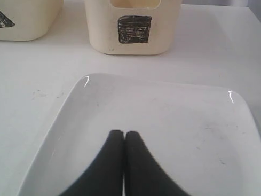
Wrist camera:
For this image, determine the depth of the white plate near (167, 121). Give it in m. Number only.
0.359

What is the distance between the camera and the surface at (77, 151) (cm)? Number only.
32.0

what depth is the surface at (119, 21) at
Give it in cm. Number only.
43.2

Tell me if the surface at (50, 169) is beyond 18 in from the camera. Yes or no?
no

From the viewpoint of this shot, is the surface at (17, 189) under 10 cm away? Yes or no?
no

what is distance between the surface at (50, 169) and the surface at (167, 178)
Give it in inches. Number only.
9.7

